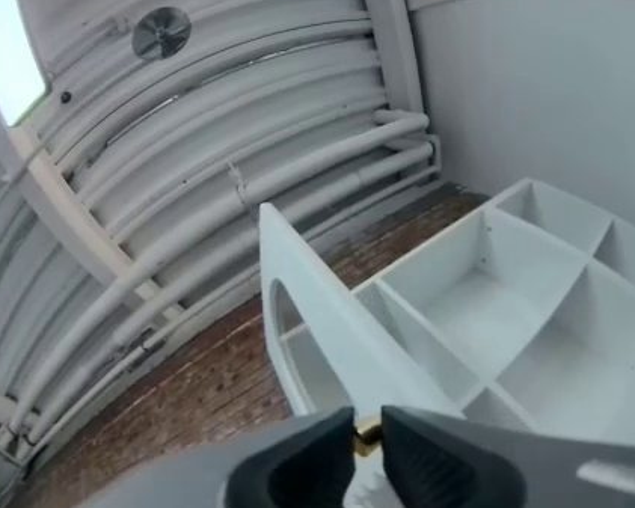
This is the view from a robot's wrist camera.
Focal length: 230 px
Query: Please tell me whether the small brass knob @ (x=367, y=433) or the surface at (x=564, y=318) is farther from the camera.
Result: surface at (x=564, y=318)
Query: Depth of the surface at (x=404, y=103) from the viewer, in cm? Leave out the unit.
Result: 120.5
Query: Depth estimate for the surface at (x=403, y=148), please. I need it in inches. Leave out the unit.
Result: 50.0
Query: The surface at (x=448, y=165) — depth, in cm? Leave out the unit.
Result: 129.6
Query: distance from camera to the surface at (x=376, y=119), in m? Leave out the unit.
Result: 1.380
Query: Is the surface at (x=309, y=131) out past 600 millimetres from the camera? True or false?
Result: True
